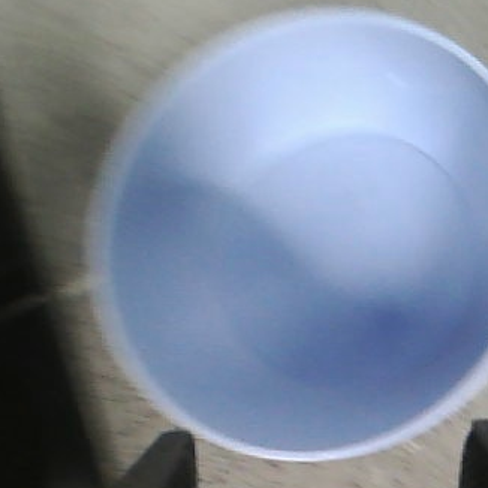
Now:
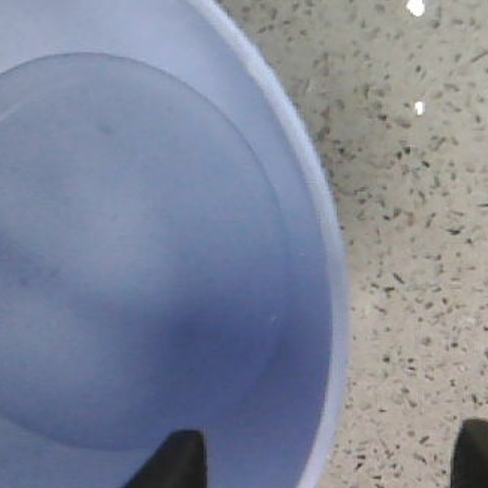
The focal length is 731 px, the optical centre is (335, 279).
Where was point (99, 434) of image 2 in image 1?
[308, 379]
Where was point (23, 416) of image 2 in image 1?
[259, 354]
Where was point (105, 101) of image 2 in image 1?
[373, 157]
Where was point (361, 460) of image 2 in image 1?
hidden
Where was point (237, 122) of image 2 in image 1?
[459, 180]
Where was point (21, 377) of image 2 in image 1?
[264, 328]
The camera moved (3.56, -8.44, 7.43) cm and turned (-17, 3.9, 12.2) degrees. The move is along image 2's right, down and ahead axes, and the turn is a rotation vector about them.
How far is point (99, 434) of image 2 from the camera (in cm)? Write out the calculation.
Match in image 1: (308, 379)
Lens distortion: small
With the camera's turn undone = (308, 379) rotated by (17, -3.9, -12.2) degrees = (257, 171)
Disparity in y = 171 − 434 = -263 px
Pixels from centre = 171 − 279 = -108 px
Depth = (focal length × move down − pixels from centre × move ahead) ÷ disparity = (731 × (-8.44) − (-108) × 7.43) ÷ (-263) = (-6169.64 − (-802.44)) ÷ (-263) = -5367.2 ÷ (-263) = 20.4 cm
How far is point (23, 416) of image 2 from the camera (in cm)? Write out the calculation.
Match in image 1: (259, 354)
Lens distortion: small
With the camera's turn undone = (259, 354) rotated by (17, -3.9, -12.2) degrees = (202, 157)
Disparity in y = 157 − 416 = -259 px
Pixels from centre = 157 − 279 = -122 px
Depth = (focal length × move down − pixels from centre × move ahead) ÷ disparity = (731 × (-8.44) − (-122) × 7.43) ÷ (-259) = (-6169.64 − (-906.46)) ÷ (-259) = -5263.18 ÷ (-259) = 20.3 cm
